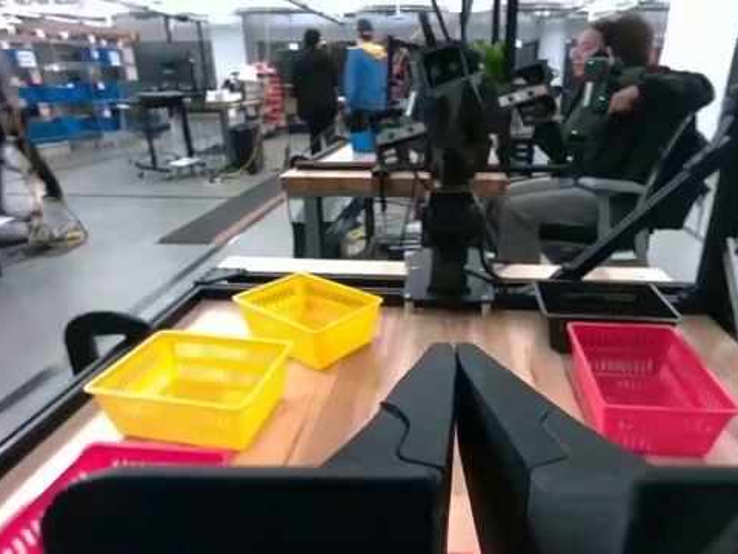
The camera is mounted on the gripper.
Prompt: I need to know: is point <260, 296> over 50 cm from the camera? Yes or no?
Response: yes

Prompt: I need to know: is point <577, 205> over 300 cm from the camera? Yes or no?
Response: no

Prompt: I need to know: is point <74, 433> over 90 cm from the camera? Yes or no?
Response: no

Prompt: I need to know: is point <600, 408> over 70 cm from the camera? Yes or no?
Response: no

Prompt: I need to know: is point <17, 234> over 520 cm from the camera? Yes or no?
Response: no

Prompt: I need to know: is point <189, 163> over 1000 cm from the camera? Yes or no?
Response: no

